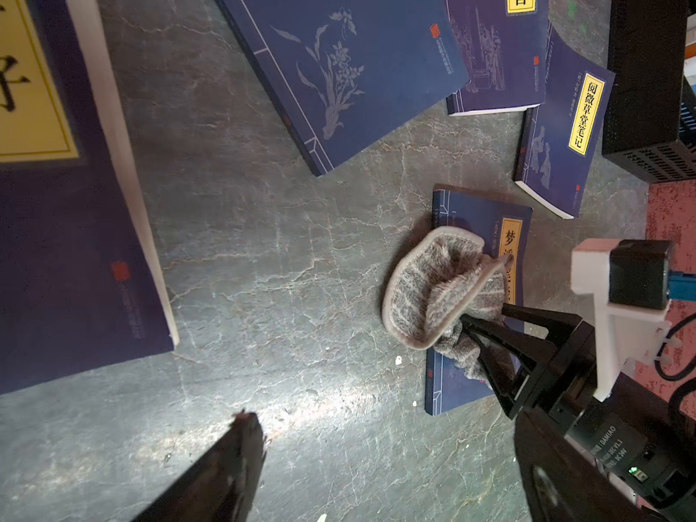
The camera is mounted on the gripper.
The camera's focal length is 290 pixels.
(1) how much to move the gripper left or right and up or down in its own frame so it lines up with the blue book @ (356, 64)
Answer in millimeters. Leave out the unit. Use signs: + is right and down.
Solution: -21, -108
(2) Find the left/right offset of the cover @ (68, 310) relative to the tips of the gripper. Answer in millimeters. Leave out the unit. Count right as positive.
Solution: -123
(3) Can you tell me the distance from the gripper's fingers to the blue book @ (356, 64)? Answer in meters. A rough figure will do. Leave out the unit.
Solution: 0.20
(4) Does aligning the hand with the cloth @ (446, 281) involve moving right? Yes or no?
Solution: yes
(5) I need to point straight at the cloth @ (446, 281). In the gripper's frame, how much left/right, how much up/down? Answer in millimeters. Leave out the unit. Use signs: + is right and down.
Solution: 49, 41
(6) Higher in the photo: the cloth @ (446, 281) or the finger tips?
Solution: the cloth @ (446, 281)
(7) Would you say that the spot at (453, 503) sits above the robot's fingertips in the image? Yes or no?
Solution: no
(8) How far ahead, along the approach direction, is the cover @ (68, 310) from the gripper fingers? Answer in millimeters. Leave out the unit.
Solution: 29
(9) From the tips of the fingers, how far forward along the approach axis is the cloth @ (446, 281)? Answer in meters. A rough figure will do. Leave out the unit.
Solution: 0.15
